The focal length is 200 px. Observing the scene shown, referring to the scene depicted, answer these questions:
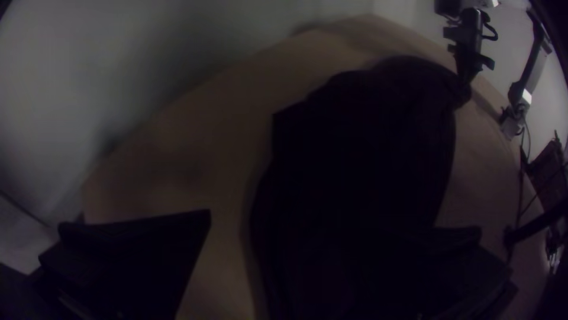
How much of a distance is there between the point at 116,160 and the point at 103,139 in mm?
163

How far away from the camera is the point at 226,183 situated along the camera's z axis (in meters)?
0.302

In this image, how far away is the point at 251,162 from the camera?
12.38 inches

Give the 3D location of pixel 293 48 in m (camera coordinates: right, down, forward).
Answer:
(0.064, -0.308, 0.483)

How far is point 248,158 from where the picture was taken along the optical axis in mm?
319

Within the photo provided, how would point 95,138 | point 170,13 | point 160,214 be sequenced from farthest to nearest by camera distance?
point 95,138 → point 170,13 → point 160,214

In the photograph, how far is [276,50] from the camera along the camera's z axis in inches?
19.23

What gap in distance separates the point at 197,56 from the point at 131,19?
0.761 feet

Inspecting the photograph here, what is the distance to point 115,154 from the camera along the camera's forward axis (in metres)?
0.377

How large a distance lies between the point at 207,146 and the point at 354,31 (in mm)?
587

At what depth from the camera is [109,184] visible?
1.102 feet

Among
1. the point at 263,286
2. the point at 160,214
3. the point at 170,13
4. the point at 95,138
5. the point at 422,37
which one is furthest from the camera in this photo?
the point at 422,37

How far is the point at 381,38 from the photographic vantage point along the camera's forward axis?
0.496 metres

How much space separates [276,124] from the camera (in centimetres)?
33.4

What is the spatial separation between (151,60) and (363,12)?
1052 mm

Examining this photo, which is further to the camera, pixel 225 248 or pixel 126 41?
pixel 126 41

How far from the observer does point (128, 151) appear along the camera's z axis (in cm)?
37.3

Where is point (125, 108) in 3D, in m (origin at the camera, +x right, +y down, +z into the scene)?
(-0.395, -0.153, 0.444)

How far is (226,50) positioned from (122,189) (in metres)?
0.476

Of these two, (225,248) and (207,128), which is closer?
(225,248)

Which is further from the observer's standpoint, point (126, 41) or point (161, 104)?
point (161, 104)

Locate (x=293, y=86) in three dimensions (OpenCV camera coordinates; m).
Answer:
(0.049, -0.158, 0.396)

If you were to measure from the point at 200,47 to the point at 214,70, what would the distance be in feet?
0.300
